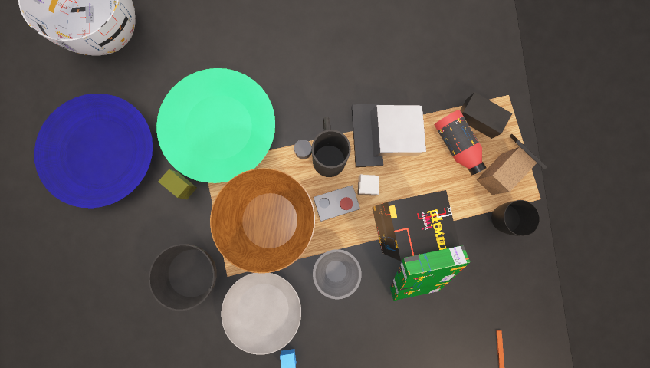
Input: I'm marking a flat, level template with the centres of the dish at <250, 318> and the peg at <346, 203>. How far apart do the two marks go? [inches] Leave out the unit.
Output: 9.8
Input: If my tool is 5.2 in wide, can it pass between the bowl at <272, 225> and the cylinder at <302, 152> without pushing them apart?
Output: No.
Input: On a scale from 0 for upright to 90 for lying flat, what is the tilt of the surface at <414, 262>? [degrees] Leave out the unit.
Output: 68
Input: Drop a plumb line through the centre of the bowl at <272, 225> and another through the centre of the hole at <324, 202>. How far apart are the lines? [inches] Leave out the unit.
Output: 4.3
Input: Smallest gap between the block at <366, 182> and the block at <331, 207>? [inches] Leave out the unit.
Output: 0.3
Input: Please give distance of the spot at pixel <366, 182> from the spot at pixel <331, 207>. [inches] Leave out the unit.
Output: 3.2
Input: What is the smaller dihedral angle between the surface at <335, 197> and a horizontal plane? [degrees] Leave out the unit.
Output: 0
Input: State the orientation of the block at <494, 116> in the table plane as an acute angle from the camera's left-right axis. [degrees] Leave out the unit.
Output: 31
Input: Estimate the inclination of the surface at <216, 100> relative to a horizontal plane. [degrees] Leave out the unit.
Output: 0
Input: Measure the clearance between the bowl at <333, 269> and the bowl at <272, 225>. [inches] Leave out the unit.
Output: 1.5
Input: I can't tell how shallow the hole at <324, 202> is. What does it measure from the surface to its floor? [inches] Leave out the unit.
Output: 0.6
